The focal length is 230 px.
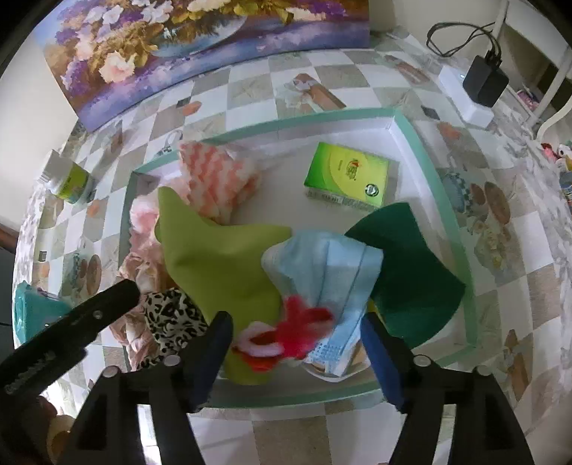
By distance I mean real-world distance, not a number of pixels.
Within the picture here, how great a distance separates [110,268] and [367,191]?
0.279 m

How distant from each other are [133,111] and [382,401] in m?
0.540

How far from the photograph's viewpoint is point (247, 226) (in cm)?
17.9

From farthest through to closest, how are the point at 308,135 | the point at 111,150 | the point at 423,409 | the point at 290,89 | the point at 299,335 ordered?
the point at 111,150 > the point at 290,89 > the point at 308,135 > the point at 299,335 > the point at 423,409

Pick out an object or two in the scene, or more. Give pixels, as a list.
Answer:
- large flower painting (201,39)

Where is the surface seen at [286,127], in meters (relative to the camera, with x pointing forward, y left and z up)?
(0.206, 0.000, 0.102)

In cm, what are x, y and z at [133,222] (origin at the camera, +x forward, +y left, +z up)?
(18.8, 14.8, 1.3)

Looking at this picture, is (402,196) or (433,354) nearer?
(433,354)

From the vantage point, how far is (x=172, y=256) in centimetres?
12.6

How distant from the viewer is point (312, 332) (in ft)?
0.386

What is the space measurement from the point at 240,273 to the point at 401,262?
0.108m

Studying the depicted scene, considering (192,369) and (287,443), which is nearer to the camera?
(192,369)

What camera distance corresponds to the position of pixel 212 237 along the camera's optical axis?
0.143 meters

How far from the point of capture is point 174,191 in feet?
0.452

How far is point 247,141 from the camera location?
0.213 meters

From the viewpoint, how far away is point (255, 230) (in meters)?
0.171

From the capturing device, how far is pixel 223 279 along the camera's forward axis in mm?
136

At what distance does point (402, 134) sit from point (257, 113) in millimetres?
162
